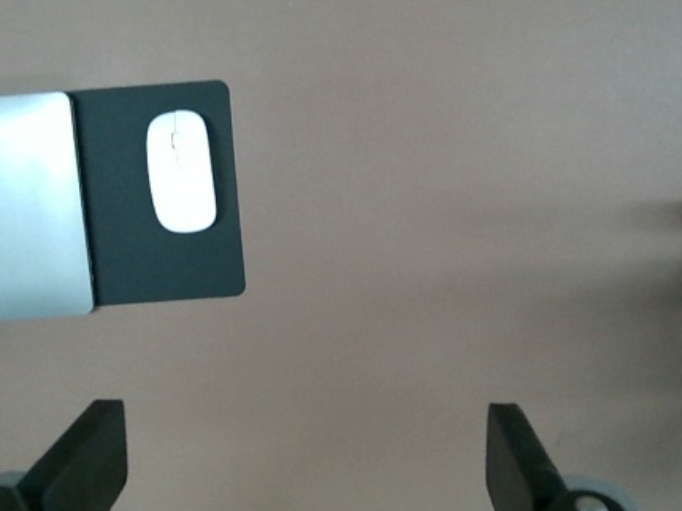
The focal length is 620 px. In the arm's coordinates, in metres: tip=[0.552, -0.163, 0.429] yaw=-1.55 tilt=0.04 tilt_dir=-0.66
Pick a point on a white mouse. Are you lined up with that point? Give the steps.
White mouse: at (178, 156)
Spot straight below the gripper: (323, 241)
Offset right in the image ≈ -0.133 m
Offset up in the image ≈ 0.085 m
Image right, in the arm's axes = (cos(yaw), sin(yaw)) = (cos(-1.55), sin(-1.55)) = (0.021, -1.000)
Image up, in the arm's axes = (-sin(yaw), cos(yaw)) = (1.000, 0.021)
Move = offset right * image right + offset up * image up = -0.133 * (0.021, -1.000) + 0.085 * (1.000, 0.021) = (0.082, 0.135) m
New position = tip + move = (0.552, -0.163) + (0.082, 0.135) = (0.634, -0.028) m
Distance to move = sqrt(0.082^2 + 0.135^2) = 0.158 m
Lined up (within 0.02 m)? 0.158 >= 0.02, so no
